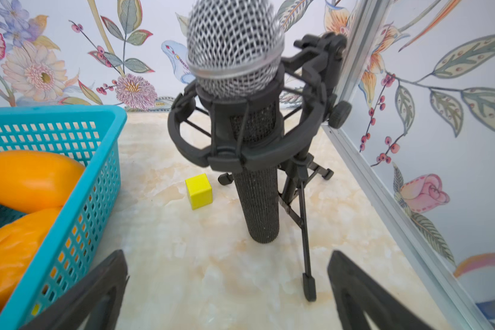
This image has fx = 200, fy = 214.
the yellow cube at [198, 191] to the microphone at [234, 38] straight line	19.8 cm
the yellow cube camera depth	25.8 cm
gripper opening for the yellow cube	3.0 cm
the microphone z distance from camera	9.0 cm
